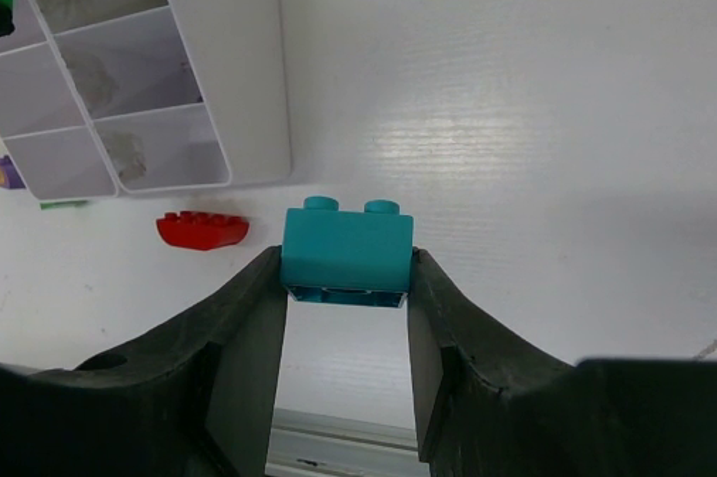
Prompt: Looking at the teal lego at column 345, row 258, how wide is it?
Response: 3.1 cm

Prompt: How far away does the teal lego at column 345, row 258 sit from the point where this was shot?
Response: 13.4 cm

